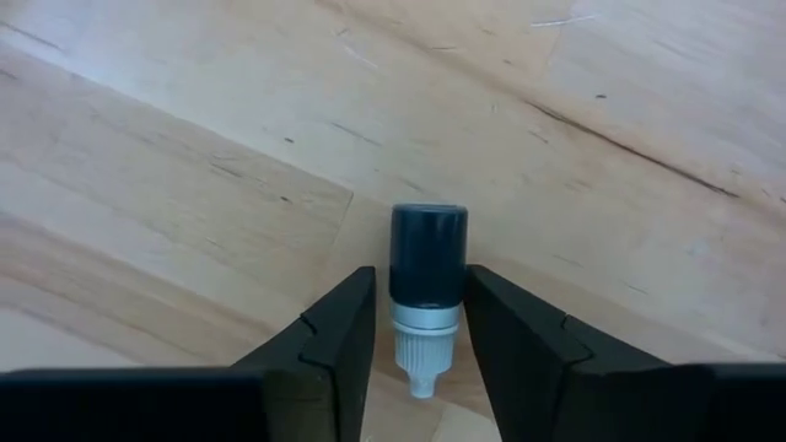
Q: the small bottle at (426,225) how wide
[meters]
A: 0.016 meters.
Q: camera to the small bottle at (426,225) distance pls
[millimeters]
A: 91 millimeters.
